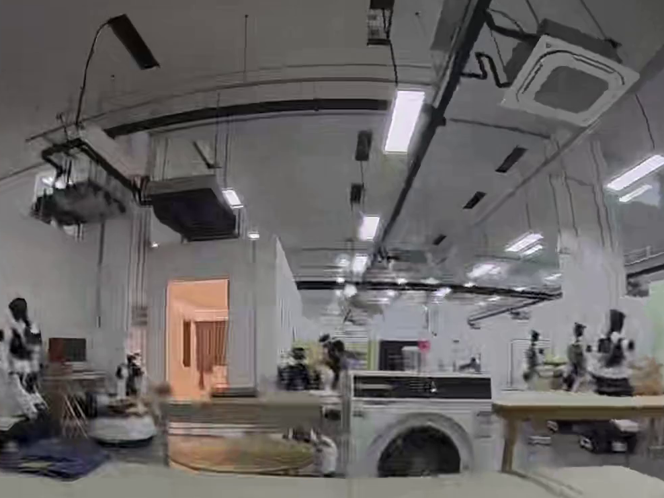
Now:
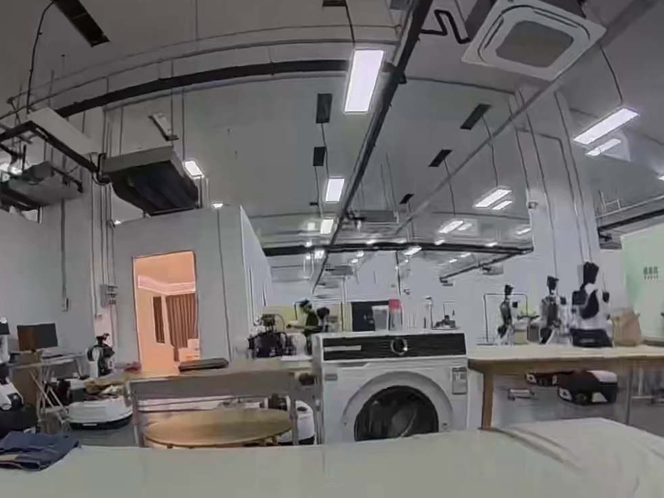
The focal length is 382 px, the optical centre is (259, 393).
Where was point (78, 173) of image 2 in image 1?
[120, 193]
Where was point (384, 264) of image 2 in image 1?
[413, 304]
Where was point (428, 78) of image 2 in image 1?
[466, 121]
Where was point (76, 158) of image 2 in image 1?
[120, 179]
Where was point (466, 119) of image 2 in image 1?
[501, 162]
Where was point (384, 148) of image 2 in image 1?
[421, 188]
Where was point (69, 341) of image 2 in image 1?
[99, 357]
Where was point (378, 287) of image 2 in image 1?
[406, 327]
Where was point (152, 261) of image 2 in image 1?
[186, 286]
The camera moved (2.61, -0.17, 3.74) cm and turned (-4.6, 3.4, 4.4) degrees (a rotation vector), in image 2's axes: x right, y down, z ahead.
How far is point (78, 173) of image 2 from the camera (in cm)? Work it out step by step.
Match in image 1: (120, 193)
Lens distortion: too large to triangulate
Estimated depth ≈ 519.6 cm
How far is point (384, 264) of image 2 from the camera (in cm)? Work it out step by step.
Match in image 1: (413, 304)
Lens distortion: too large to triangulate
Estimated depth ≈ 783.9 cm
